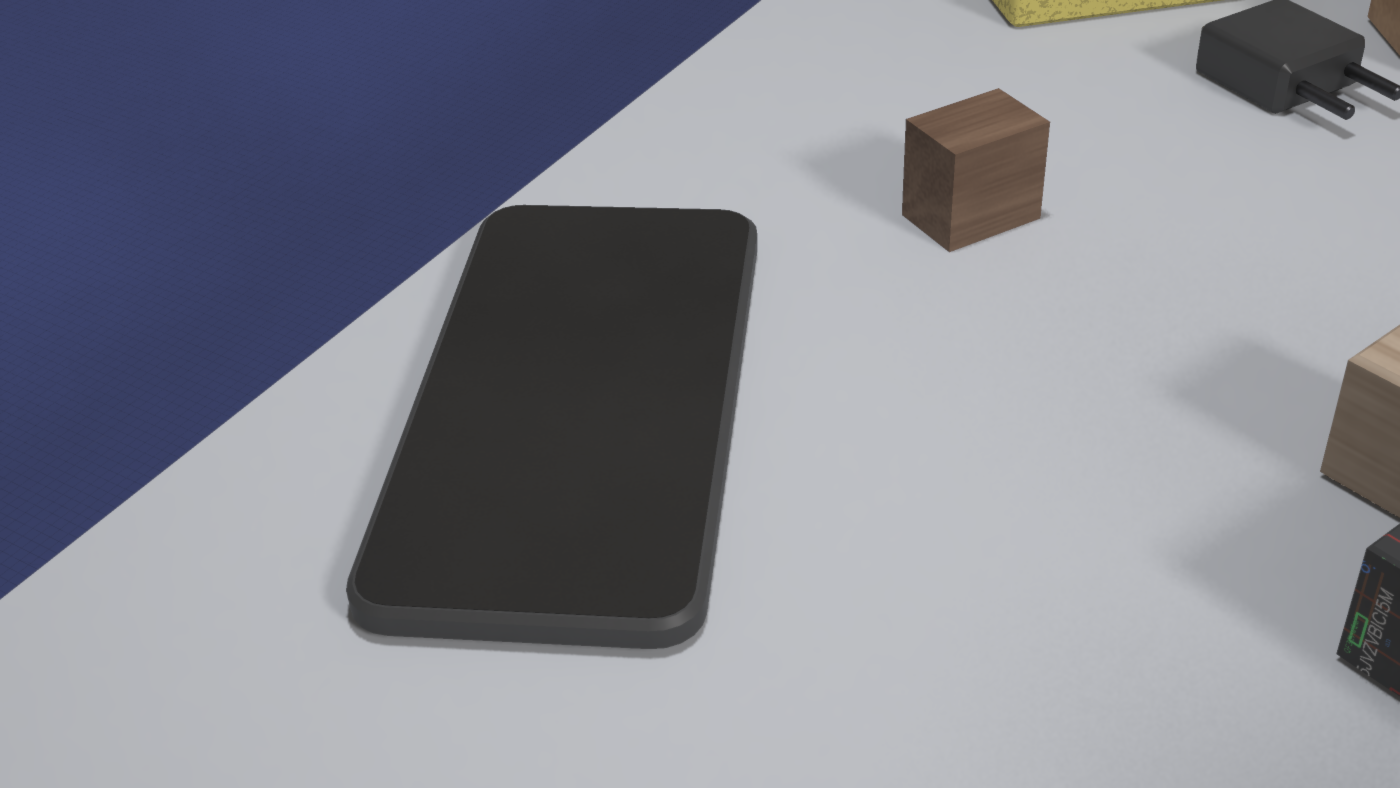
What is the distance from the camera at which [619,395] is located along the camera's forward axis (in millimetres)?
379

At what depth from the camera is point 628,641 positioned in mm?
327

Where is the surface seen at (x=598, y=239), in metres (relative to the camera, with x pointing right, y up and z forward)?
(-0.026, 0.039, 0.429)

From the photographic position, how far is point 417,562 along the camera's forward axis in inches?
13.37

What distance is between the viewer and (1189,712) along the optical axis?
0.31 m

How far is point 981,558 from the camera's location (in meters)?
0.35

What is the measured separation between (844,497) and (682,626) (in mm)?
55

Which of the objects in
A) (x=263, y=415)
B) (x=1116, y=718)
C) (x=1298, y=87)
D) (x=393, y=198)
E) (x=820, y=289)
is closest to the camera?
(x=1116, y=718)

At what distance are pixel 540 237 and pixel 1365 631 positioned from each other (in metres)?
0.22

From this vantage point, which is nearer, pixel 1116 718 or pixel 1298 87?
pixel 1116 718

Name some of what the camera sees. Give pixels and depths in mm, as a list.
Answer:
- block (974, 168): 421 mm
- phone (568, 435): 369 mm

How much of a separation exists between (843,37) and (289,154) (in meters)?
1.72

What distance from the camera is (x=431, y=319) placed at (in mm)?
419

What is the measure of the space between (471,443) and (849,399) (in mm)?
87

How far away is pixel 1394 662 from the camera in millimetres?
309

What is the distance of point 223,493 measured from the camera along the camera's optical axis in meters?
0.37

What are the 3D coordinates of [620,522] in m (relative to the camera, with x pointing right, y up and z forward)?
(-0.016, -0.026, 0.347)

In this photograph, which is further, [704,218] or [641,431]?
[704,218]
